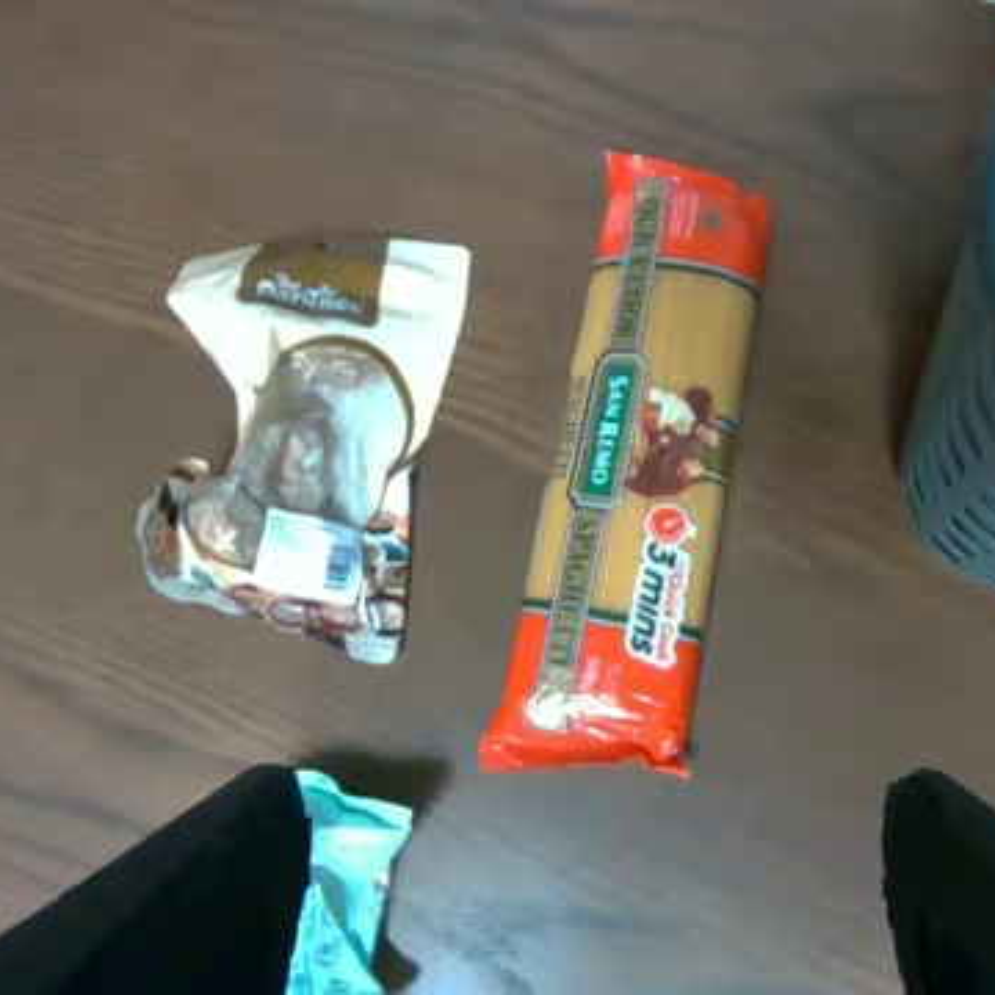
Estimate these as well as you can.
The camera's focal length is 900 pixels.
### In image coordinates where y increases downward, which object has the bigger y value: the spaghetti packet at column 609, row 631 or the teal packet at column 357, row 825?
the teal packet

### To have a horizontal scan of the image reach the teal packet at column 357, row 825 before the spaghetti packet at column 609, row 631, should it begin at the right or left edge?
left

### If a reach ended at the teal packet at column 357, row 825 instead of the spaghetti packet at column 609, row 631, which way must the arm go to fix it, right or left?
right

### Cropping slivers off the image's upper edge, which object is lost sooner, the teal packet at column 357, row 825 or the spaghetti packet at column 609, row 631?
the spaghetti packet

